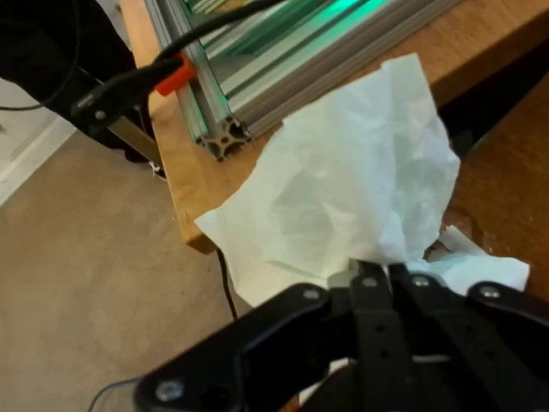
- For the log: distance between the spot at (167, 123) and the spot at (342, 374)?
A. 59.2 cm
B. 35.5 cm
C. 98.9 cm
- B
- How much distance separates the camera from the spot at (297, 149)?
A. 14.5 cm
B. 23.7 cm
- A
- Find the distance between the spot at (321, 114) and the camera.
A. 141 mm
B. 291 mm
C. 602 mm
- A
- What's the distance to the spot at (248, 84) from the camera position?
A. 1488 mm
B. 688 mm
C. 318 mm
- C
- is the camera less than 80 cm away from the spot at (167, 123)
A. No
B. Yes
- B
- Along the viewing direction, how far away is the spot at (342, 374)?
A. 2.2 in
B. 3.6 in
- B
